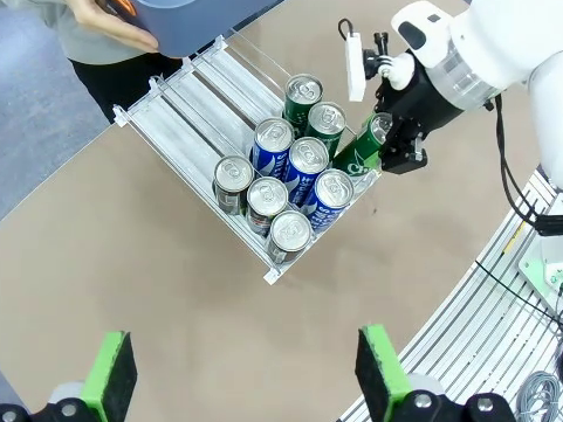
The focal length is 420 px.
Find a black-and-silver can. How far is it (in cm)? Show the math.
Position in the image: (233, 173)
Edge pixels: (214, 185), (249, 185)
Size in the image = 249 - 214 = 35 px
Real size ≈ 4.5 cm
Depth = focal length × real size / size in the image = 420 × 4.5 / 35 = 54.0 cm
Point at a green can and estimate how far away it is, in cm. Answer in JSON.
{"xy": [357, 158], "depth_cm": 55.6}
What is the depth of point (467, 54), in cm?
33.2
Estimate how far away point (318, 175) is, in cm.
51.9
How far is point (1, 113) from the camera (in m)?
1.681
